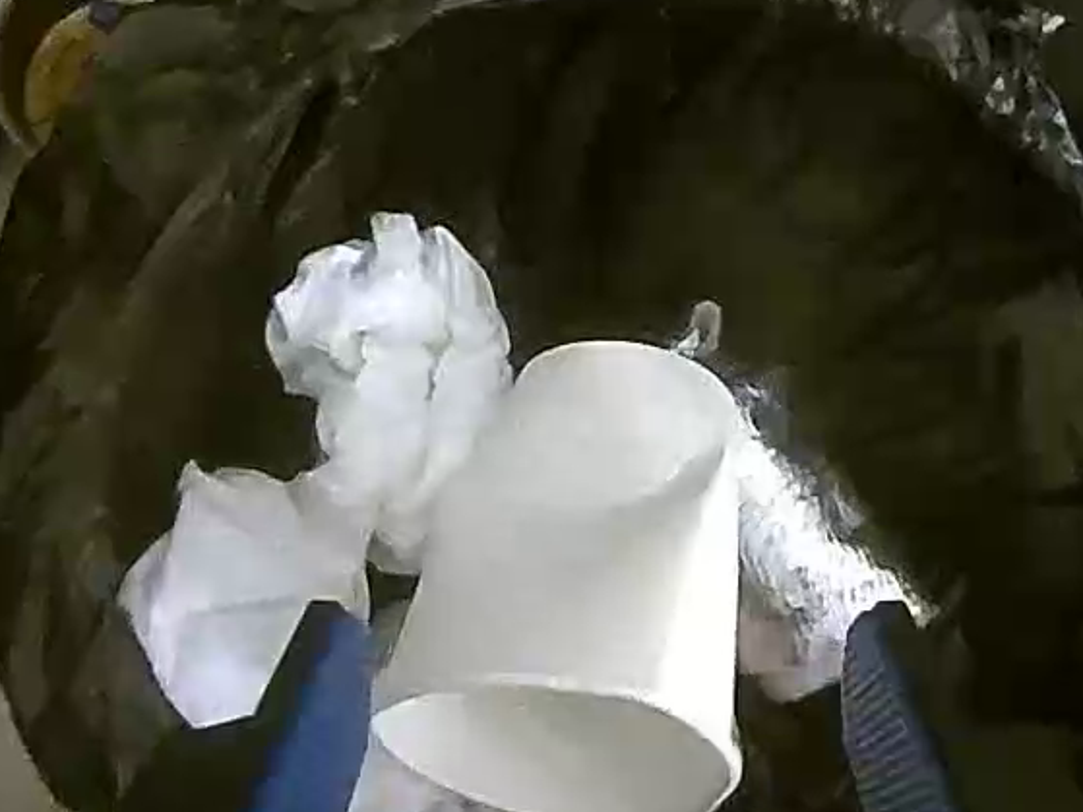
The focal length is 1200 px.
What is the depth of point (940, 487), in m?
0.30
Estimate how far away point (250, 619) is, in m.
0.24
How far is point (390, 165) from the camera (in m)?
0.26
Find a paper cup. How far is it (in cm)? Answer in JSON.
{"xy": [560, 681], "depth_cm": 20.3}
